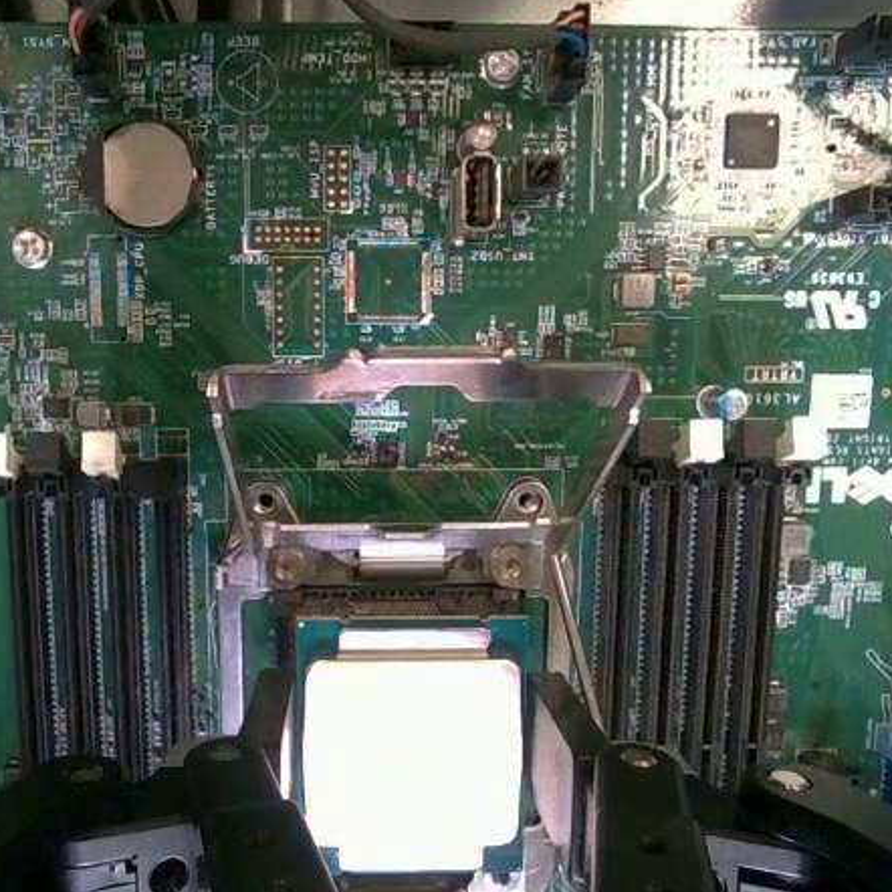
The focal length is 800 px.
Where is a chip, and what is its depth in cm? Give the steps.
Pixel: (751, 144)
Endpoints: (725, 141), (779, 141)
Apparent size = 779 - 725 = 54 px
True size ~ 1.1 cm
Distance = focal length * true size / apparent size = 800 * 1.1 / 54 = 16.3 cm
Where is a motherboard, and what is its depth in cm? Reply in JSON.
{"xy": [329, 285], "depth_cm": 16.2}
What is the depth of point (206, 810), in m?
0.09
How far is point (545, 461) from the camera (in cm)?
16.7
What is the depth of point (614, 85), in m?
0.16
